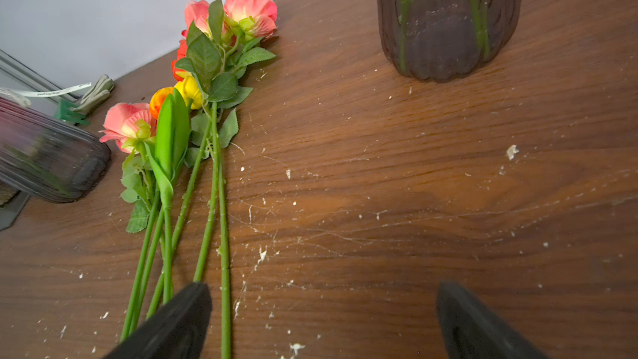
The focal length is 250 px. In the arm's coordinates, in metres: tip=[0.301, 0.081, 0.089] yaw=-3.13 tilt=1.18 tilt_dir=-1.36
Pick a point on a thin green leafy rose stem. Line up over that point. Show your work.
Thin green leafy rose stem: pixel (156, 198)
Going straight down, the gripper lands at: (365, 322)
Offset right in the picture: about -0.212 m
Offset up in the picture: about 0.113 m
Picture right, in the arm's axes = (cos(yaw), sin(yaw)) = (cos(-3.13), sin(-3.13)) = (-1.000, -0.012)
Picture up, in the arm's axes = (-sin(yaw), cos(yaw)) = (0.012, -1.000)
Move = offset right * picture right + offset up * picture up = -0.212 * (-1.000, -0.012) + 0.113 * (0.012, -1.000) = (0.213, -0.110) m
Target = tip + move = (0.301, 0.081) + (0.213, -0.110) = (0.514, -0.029) m
Length of the move = sqrt(0.213^2 + (-0.110)^2) = 0.240 m
Lined up before the move (within 0.02 m)? 0.240 >= 0.02, so no
